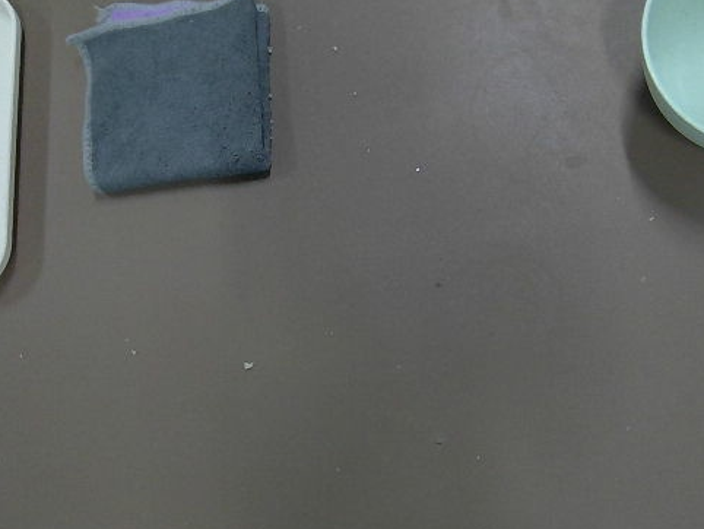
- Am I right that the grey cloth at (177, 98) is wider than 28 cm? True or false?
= false
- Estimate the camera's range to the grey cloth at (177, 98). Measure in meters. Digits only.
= 0.45
